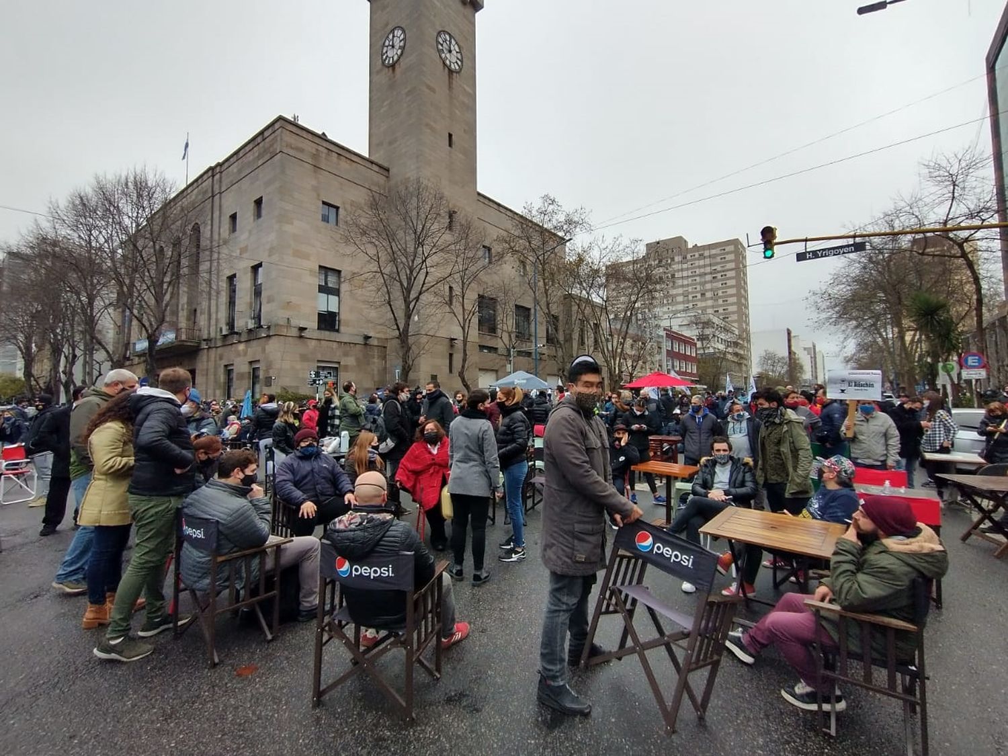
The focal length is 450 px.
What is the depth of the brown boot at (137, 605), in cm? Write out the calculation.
Opposite edges: (105, 604), (145, 600)
True size ≈ 34.4 cm
Size in the image = √((145 - 105)² + (604 - 600)²) = 40 px
Depth = focal length × true size / size in the image = 450 × 34.4 / 40 = 387.0 cm
